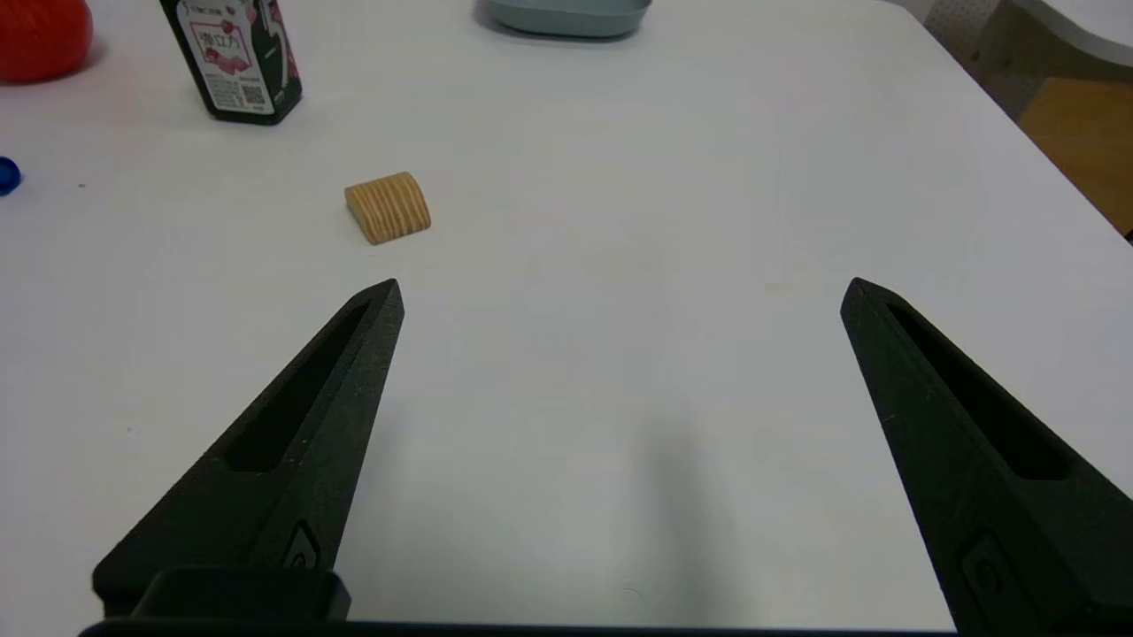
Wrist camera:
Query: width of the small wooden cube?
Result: 0.032 m
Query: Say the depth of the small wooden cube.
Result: 0.264 m
